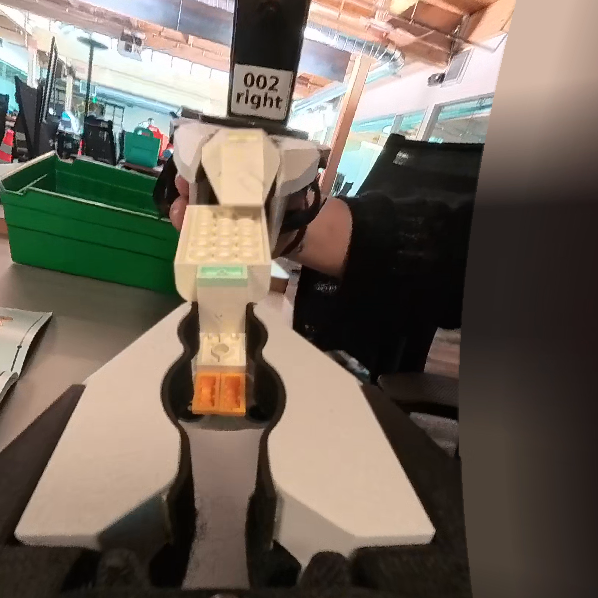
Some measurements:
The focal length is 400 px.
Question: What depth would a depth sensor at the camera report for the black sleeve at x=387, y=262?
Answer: 40.5 cm

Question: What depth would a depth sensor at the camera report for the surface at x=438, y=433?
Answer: 61.9 cm

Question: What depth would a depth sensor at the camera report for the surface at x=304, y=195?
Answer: 25.6 cm

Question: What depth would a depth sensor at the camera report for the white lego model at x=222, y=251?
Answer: 13.6 cm

